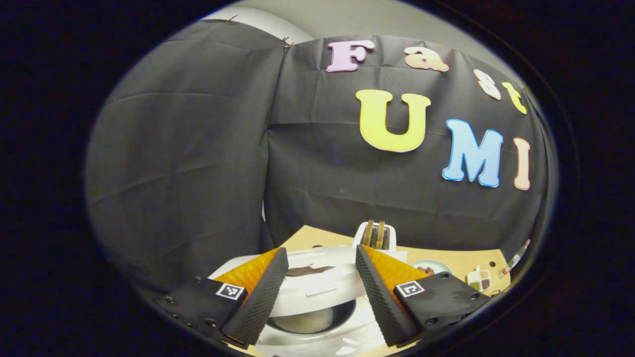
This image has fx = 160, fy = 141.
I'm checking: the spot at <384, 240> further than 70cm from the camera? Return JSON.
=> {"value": false}
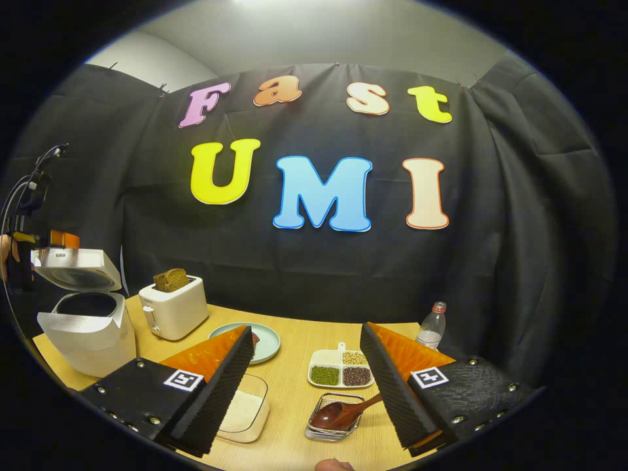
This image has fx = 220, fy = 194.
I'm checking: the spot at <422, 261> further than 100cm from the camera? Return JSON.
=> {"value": false}
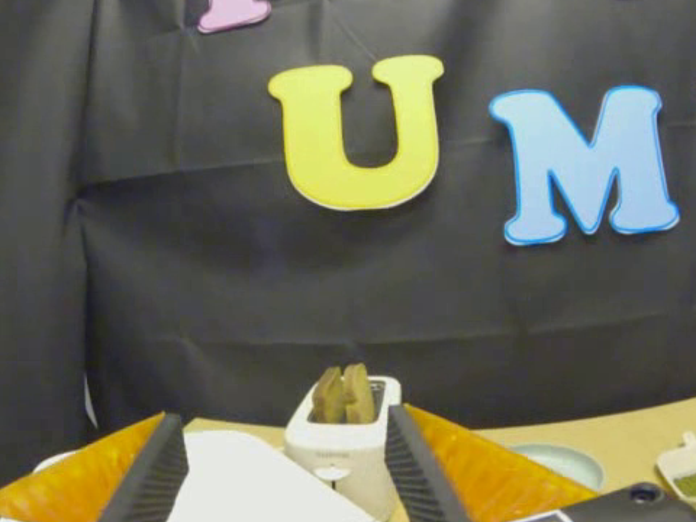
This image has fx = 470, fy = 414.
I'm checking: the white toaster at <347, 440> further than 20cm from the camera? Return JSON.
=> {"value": true}
